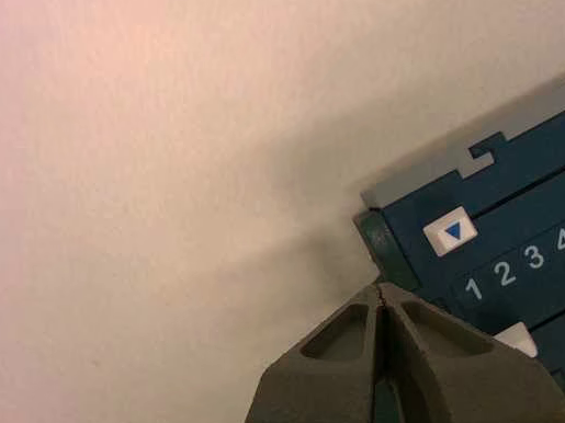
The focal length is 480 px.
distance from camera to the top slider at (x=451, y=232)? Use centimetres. 18.8 cm.
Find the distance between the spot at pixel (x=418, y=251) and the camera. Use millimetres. 197 mm.
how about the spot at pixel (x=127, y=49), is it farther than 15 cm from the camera Yep.
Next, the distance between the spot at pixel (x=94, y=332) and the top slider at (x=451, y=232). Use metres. 0.224 m.
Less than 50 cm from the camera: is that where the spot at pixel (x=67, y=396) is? Yep.
